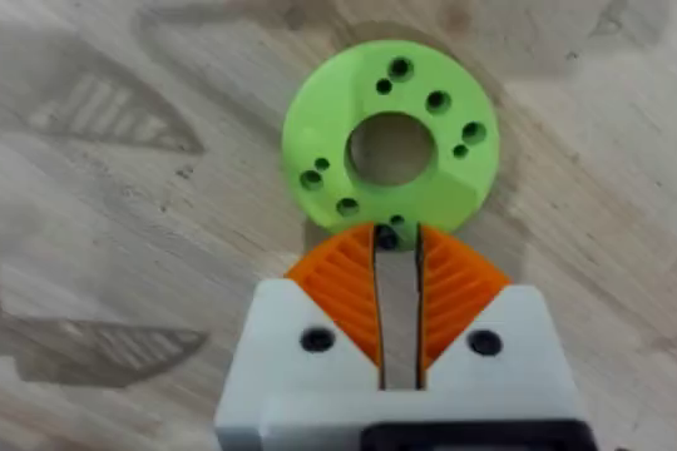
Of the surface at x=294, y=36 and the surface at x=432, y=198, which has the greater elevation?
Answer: the surface at x=432, y=198
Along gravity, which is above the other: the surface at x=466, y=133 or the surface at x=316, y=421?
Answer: the surface at x=316, y=421
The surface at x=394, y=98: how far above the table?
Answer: 0.041 m
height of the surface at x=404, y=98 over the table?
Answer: 0.040 m
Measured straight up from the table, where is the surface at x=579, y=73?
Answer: 0.000 m
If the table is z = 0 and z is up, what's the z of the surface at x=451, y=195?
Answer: 0.036 m
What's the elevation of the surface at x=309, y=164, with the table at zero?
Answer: 0.040 m
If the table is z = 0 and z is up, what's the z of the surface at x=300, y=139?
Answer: 0.038 m
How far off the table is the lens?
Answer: 0.202 m
